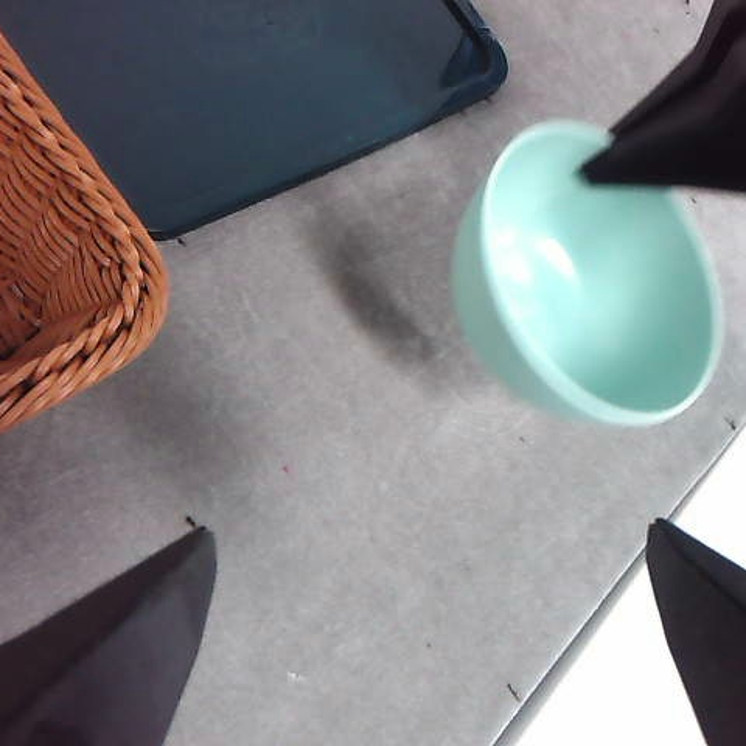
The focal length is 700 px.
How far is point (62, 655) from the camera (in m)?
0.082
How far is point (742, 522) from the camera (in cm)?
41.2
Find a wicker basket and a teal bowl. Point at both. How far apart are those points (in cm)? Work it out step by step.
Wicker basket: pixel (47, 278), depth ~ 25.7 cm
Teal bowl: pixel (586, 296), depth ~ 34.7 cm
Offset in the image plane ~ 21.5 cm
Depth offset = 34.7 - 25.7 = 9.0 cm
Total distance = sqrt(offset in the image plane**2 + depth offset**2) = sqrt(21.5**2 + 9.0**2) = 23.3 cm
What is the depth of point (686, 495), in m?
0.400
